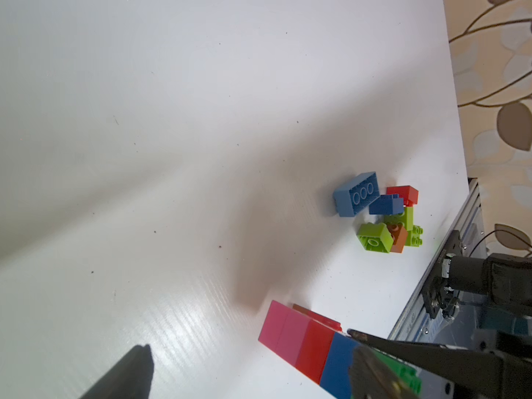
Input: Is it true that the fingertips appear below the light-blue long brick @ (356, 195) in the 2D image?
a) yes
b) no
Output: a)
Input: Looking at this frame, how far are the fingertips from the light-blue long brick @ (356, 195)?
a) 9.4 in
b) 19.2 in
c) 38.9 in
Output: a)
